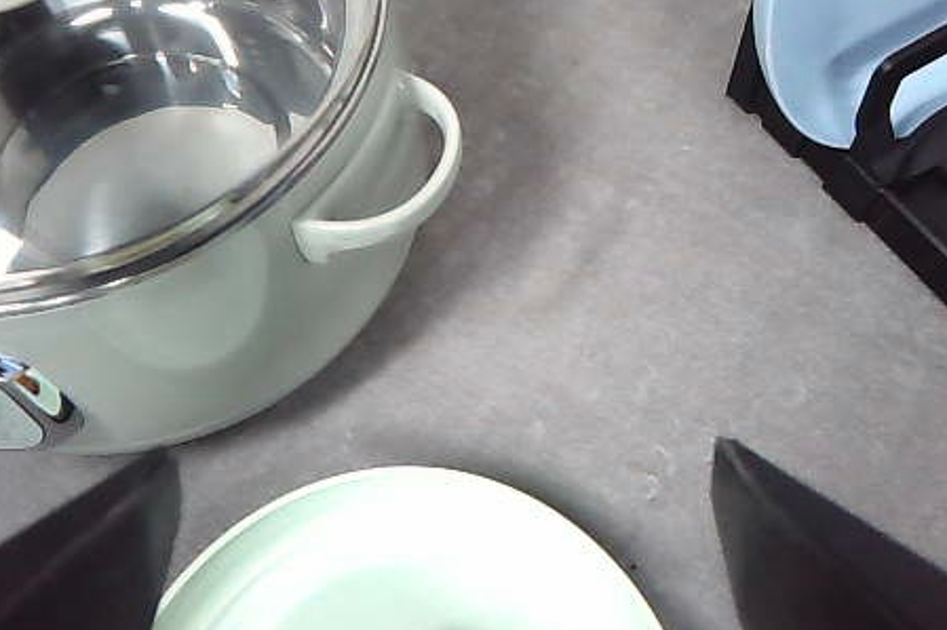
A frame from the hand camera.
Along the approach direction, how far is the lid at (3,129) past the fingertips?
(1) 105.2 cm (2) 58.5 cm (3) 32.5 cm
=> (3)
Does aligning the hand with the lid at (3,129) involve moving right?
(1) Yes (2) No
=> (2)
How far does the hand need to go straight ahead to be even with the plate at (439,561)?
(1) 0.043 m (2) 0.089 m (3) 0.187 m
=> (3)
